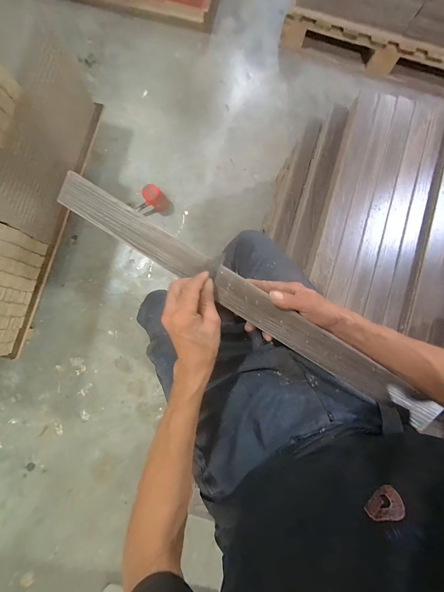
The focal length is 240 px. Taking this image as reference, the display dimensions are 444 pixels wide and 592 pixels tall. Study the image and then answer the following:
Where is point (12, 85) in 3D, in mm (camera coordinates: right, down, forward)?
(-654, -658, 754)

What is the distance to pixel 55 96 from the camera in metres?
0.901

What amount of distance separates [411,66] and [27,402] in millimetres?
2781

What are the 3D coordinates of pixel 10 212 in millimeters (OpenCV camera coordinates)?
(-737, -290, 842)

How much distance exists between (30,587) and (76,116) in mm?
2075

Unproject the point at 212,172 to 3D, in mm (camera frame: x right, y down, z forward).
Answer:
(-47, -641, 1253)

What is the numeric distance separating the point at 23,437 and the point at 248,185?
62.30 inches

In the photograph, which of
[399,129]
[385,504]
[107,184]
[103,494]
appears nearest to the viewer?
[385,504]

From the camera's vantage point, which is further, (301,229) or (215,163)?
(215,163)

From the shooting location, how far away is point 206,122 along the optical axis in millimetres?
1265

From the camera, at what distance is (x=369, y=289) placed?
0.621 metres

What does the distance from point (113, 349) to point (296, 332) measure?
1.011 metres

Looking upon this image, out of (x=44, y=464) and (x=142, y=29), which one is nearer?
(x=44, y=464)

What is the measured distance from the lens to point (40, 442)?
3.550 feet

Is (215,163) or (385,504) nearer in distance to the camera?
(385,504)

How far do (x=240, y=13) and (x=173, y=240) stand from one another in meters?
2.225

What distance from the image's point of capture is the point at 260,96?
1.343 m

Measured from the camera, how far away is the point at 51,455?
1.084 m

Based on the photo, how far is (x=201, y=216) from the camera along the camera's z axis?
120.4cm

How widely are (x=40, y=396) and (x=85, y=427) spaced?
0.256 meters

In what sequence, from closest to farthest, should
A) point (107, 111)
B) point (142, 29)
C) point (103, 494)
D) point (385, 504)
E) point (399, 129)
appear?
1. point (385, 504)
2. point (399, 129)
3. point (103, 494)
4. point (107, 111)
5. point (142, 29)

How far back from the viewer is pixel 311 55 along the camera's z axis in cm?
140.9

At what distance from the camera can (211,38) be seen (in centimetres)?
150.5
